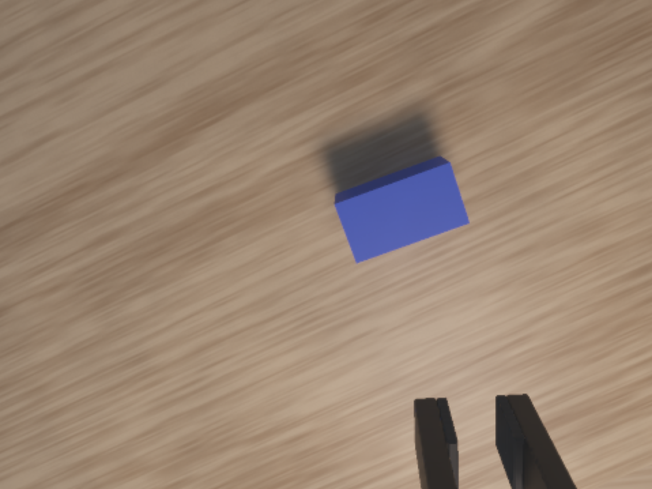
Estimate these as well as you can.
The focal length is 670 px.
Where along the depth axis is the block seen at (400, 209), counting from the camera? 13.7 inches.
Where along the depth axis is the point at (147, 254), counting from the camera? 15.6 inches.
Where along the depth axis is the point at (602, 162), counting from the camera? 14.8 inches.
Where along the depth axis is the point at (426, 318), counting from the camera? 15.7 inches.
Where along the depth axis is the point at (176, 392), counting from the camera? 16.3 inches.
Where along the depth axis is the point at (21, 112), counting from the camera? 15.0 inches.
